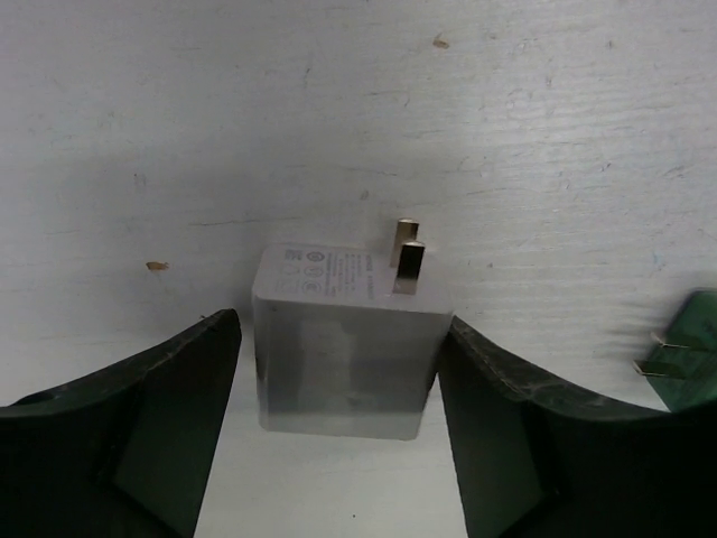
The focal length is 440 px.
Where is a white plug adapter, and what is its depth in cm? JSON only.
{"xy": [347, 348], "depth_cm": 11.9}
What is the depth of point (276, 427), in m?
0.137
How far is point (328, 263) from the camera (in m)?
0.124
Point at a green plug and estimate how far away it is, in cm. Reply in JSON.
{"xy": [686, 353], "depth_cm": 14.4}
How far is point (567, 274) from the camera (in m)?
0.141
